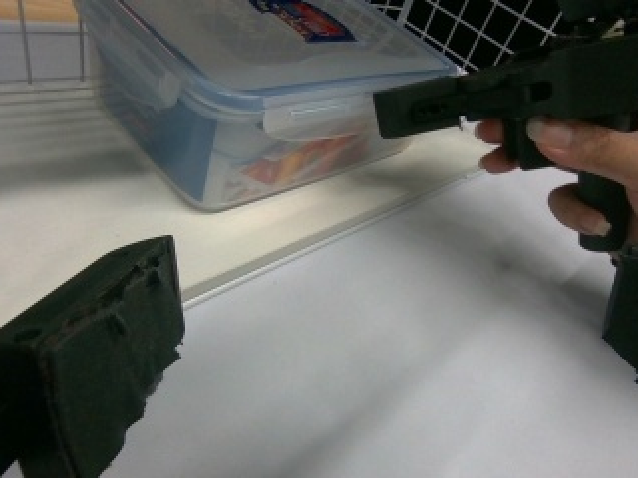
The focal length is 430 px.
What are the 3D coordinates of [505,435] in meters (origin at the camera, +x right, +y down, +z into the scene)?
(0.086, 0.091, 0.193)

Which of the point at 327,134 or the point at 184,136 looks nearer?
the point at 184,136

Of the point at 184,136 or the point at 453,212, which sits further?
the point at 453,212

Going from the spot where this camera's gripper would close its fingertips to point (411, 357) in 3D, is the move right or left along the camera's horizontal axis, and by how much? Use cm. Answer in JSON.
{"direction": "right", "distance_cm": 2.7}

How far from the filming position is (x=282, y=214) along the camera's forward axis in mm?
236

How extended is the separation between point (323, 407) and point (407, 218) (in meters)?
0.151

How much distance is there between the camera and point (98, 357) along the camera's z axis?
68mm

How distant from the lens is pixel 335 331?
0.677ft

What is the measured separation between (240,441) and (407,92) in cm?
16.4

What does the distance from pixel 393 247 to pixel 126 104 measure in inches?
6.47

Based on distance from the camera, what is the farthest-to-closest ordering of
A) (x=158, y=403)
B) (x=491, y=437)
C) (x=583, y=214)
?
(x=583, y=214) > (x=491, y=437) > (x=158, y=403)

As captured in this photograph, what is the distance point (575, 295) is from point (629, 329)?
9.64 inches

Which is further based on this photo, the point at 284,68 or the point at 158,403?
the point at 284,68

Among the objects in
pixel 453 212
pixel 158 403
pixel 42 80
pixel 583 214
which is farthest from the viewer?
pixel 453 212

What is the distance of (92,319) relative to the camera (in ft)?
0.220

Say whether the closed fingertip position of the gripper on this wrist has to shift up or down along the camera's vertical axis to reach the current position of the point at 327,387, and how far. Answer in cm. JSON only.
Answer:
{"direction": "down", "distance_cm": 5.6}

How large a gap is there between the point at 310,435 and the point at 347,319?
0.061 m

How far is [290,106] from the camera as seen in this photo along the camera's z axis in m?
0.189

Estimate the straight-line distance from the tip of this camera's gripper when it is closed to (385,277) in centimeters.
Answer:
13.2

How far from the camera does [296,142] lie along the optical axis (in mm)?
215

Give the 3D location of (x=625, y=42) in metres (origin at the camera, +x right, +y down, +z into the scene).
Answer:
(0.118, -0.076, 0.157)

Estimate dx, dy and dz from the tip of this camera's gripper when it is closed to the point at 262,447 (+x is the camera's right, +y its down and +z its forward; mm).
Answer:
(-39, 69, 48)

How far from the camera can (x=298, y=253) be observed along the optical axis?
0.765 ft

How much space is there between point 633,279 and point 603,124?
145 mm

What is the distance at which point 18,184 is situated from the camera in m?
0.195

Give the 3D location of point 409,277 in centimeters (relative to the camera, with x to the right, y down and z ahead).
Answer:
(5.3, 2.3, 24.8)

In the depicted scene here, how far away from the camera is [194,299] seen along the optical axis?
0.636ft
